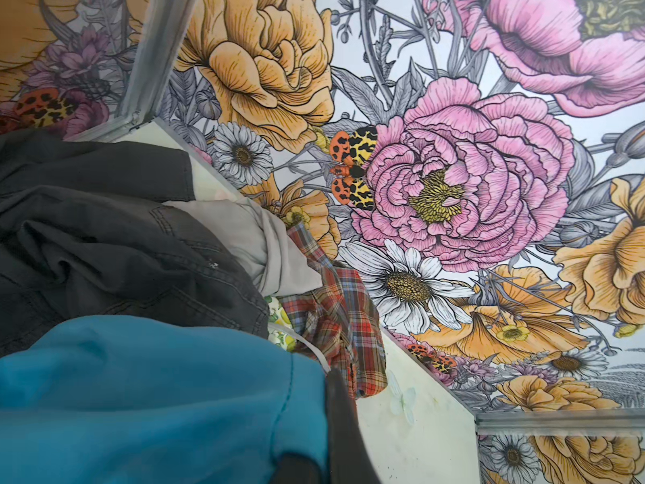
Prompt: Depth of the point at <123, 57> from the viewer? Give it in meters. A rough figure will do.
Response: 0.41 metres

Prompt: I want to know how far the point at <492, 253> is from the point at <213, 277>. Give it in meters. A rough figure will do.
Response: 0.49 metres

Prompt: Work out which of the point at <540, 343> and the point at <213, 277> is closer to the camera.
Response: The point at <213, 277>

